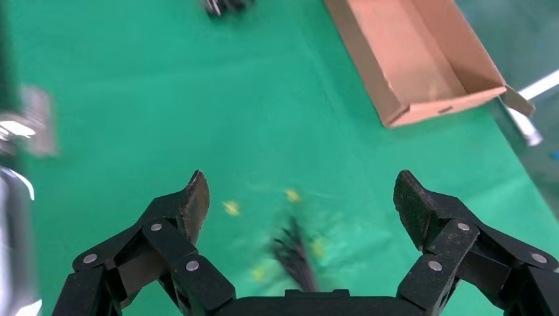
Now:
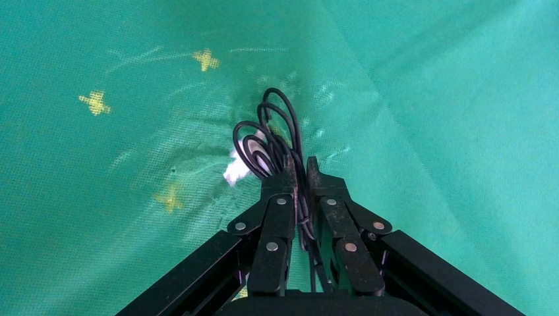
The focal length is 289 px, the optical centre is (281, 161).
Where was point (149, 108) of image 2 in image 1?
[257, 216]
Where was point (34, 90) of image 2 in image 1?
hidden
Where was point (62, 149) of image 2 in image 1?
[210, 229]
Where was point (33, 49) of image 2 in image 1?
[211, 174]
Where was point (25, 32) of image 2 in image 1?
[210, 165]
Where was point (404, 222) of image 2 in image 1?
out of view
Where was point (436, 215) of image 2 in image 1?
out of view
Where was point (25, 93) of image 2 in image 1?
hidden
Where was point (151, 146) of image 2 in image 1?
[254, 238]
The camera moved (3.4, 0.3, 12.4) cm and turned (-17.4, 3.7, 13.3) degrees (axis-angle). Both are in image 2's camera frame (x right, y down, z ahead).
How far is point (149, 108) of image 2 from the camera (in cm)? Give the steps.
In image 1: (257, 216)
Lens distortion: small
Corrected for the turn = (257, 216) rotated by (17.4, -3.7, -13.3) degrees = (242, 134)
Parallax in x = 242 − 149 = 93 px
Pixels from centre = 242 − 281 = -39 px
Depth = (focal length × move right − pixels from centre × move ahead) ÷ parallax = (289 × 3.4 − (-39) × 12.4) ÷ 93 = (982.6 − (-483.6)) ÷ 93 = 1466.2 ÷ 93 = 15.8 cm
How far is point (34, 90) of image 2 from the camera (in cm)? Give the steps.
In image 1: hidden, so can't triangulate
Estimated depth ≈ 13.9 cm
